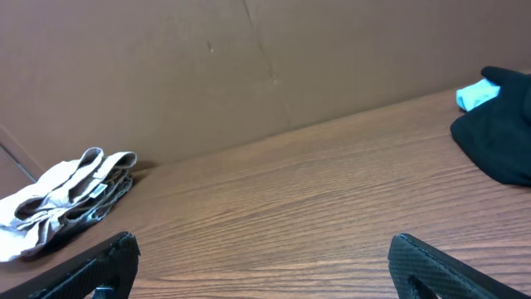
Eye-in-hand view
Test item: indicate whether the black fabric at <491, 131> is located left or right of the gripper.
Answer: Right
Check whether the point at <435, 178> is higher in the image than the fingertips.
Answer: Yes
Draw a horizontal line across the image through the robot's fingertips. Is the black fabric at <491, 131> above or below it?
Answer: Above
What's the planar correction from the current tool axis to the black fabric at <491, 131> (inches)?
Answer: 11.9 inches to the right, 2.2 inches down
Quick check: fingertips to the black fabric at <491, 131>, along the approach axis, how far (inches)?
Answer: 10.3 inches
